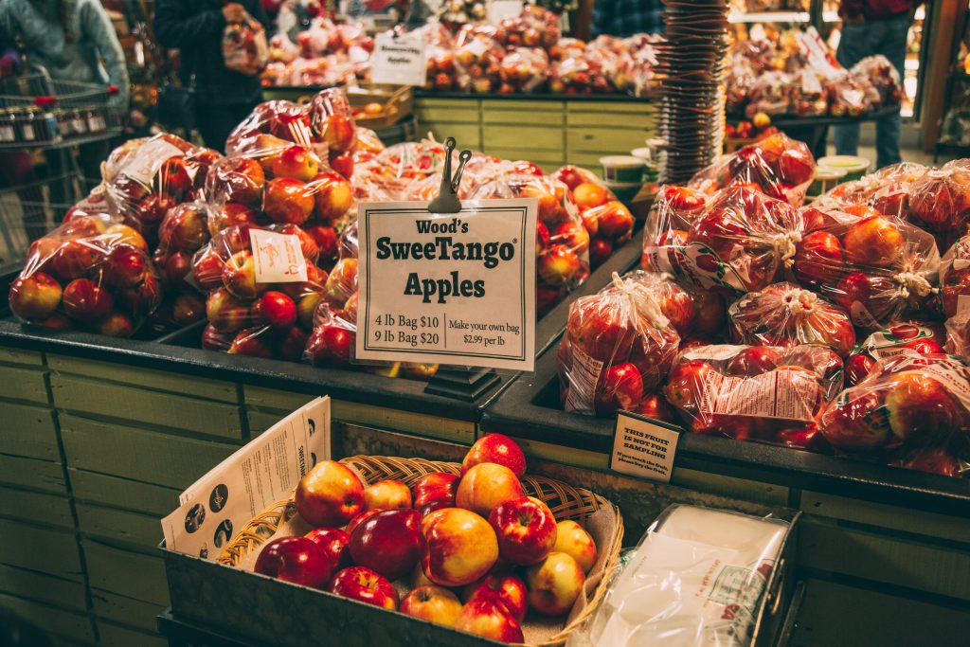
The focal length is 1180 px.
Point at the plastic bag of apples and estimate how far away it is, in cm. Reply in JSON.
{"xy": [755, 392], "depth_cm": 137.2}
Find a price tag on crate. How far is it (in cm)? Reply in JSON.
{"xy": [447, 283], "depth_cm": 144.7}
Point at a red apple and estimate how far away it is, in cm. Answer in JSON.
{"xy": [457, 547], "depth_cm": 124.5}
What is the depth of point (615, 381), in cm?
141.0
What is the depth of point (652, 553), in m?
1.26
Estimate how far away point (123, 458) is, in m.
1.78
